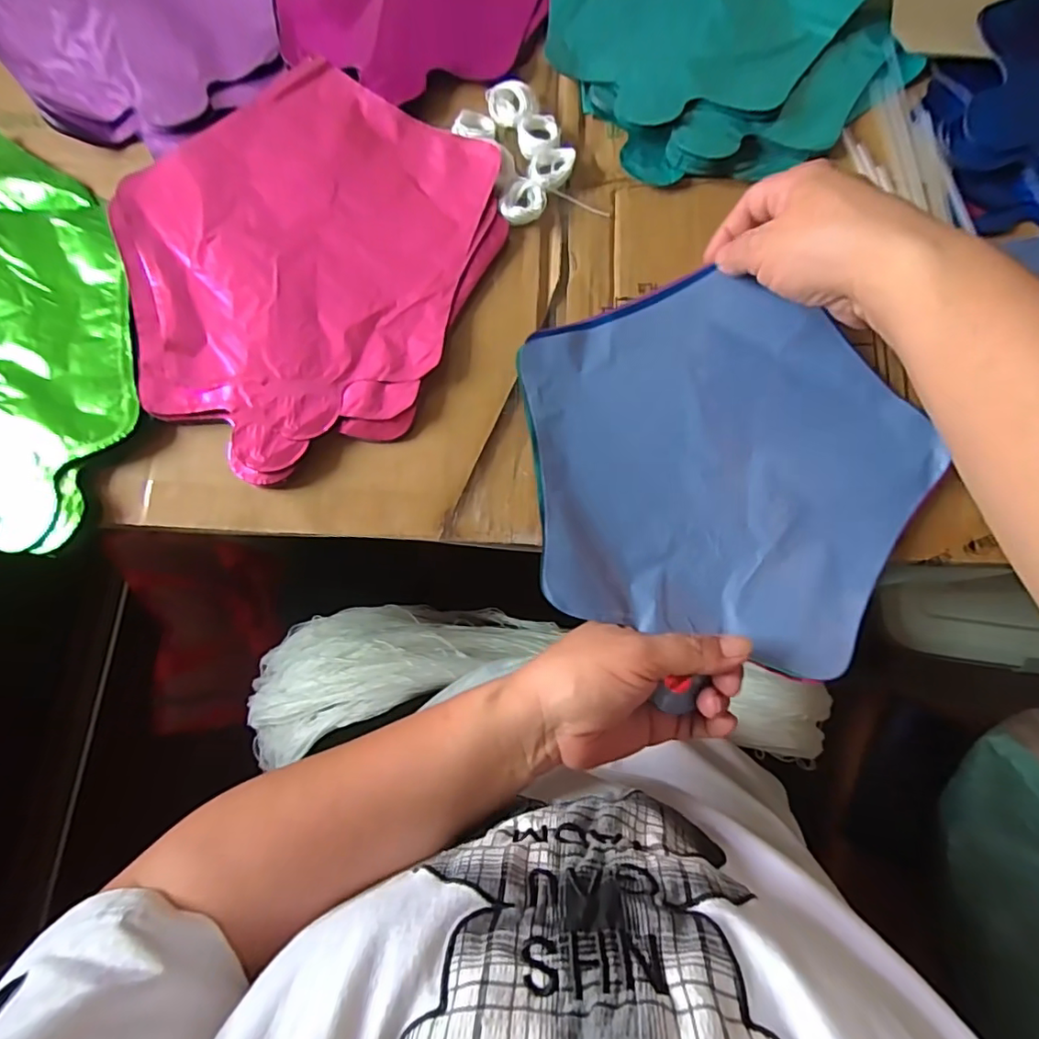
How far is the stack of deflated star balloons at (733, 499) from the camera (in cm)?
31.6
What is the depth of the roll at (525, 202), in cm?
35.6
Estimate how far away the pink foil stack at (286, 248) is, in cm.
35.3
